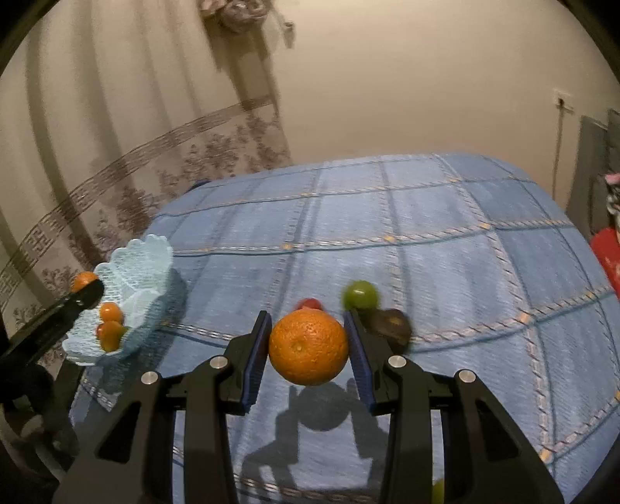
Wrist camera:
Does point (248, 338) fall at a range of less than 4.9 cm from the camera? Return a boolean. false
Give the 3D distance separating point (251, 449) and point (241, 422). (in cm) The distance is about 2.6 cm.
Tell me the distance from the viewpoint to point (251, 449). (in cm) About 13.3 cm from the camera.
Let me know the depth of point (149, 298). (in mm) Somewhere near 279 mm.
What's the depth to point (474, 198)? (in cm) About 27.8 cm.
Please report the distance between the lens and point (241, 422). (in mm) About 152 mm.
